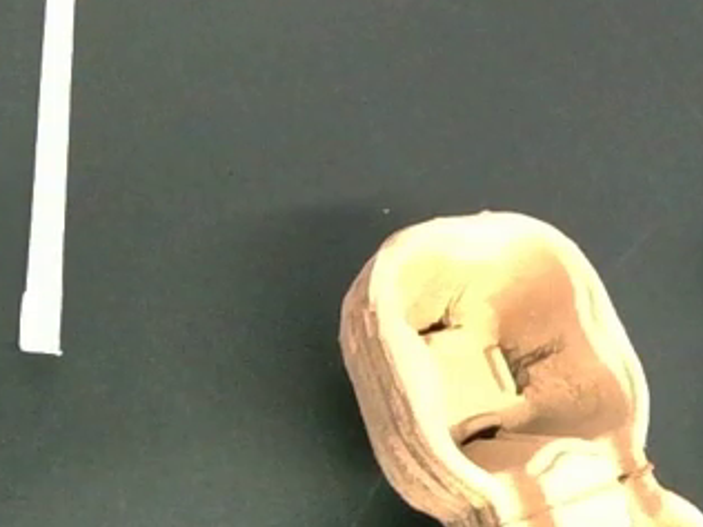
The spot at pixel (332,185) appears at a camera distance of 0.404 m.
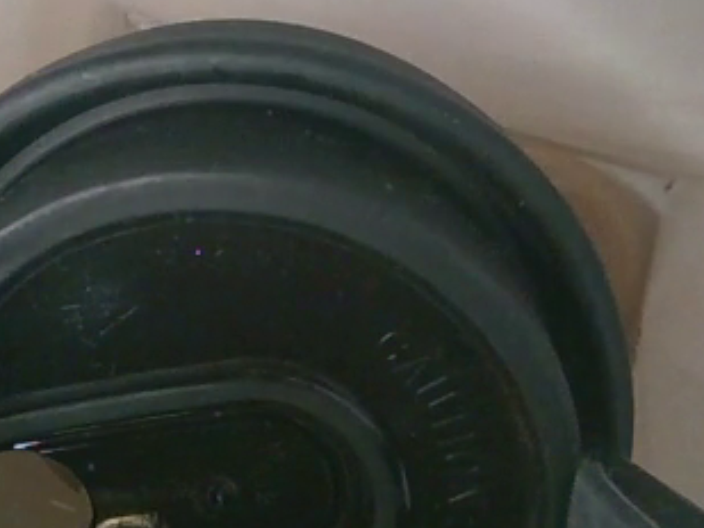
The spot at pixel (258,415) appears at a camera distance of 0.086 m.
